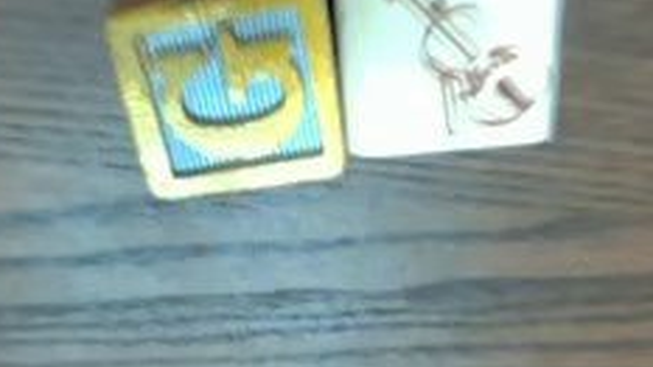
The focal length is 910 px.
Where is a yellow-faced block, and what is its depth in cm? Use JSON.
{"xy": [222, 18], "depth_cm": 11.9}
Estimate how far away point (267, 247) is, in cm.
17.6
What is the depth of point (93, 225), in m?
0.174
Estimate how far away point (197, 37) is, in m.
0.121
